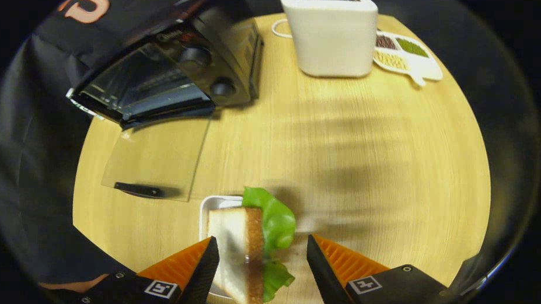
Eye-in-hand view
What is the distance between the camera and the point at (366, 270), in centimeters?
8.0 centimeters
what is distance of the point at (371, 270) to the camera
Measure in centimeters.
7.8 centimeters
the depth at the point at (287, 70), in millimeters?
302 millimeters
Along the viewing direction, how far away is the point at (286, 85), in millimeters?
290 millimeters
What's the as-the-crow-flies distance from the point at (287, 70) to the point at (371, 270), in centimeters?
32.8 centimeters
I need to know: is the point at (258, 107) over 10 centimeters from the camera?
yes
